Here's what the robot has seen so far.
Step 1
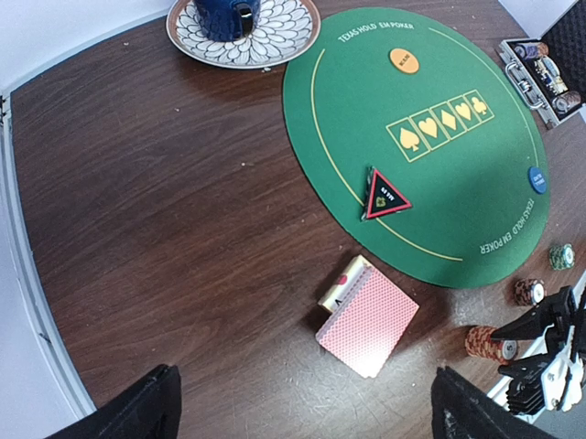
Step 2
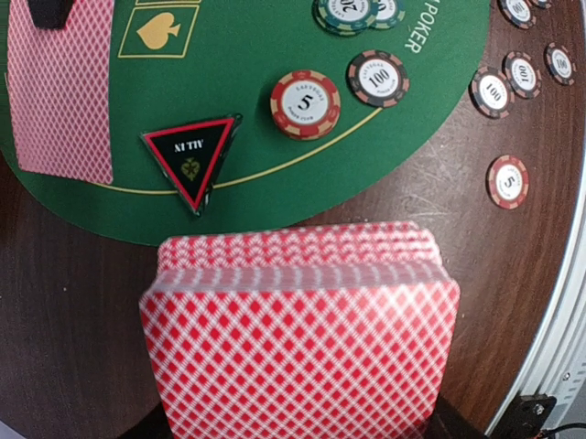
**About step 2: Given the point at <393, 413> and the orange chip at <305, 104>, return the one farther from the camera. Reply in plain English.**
The orange chip at <305, 104>.

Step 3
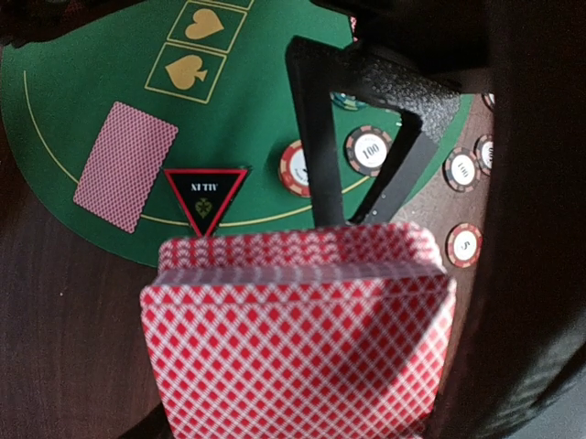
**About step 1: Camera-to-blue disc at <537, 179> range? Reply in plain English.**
Roughly 41.6 cm from the viewpoint.

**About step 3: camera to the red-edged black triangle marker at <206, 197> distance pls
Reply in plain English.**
Estimated at 20.8 cm.

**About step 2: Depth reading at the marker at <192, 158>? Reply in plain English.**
Estimated at 17.6 cm.

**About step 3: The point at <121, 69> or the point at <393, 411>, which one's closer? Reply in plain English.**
Should be the point at <393, 411>.

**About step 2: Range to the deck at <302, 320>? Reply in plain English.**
5.3 cm or so.

